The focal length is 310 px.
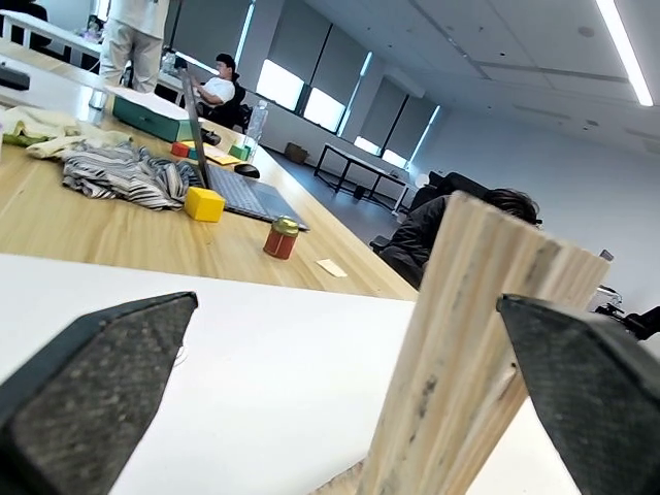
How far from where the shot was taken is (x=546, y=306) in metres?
0.076

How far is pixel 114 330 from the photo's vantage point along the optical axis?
0.059 m

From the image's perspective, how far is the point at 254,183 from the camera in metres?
0.909

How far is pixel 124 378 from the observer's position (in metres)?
0.062

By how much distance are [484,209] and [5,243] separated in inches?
18.00

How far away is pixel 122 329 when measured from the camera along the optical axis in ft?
0.202

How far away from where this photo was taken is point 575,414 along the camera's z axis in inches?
2.56

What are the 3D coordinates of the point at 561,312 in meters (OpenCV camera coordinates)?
(0.049, 0.009, 0.069)

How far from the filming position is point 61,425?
0.046m

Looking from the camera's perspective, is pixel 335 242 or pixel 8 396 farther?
pixel 335 242

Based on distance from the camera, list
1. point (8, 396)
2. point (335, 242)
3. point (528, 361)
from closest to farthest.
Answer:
point (8, 396)
point (528, 361)
point (335, 242)

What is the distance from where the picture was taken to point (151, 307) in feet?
0.237

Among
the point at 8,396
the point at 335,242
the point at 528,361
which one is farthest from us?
the point at 335,242

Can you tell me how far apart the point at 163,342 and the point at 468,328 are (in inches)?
3.71

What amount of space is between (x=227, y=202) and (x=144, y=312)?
0.653m

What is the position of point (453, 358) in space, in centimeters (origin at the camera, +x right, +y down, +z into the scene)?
(4.3, 3.3, 11.8)

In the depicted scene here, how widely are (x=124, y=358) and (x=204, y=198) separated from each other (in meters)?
0.556

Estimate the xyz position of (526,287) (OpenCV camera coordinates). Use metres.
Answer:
(0.059, 0.005, 0.099)

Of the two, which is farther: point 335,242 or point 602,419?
point 335,242

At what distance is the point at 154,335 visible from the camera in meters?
0.073

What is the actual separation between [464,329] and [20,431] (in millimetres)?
111

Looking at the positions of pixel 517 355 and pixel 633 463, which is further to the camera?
pixel 517 355
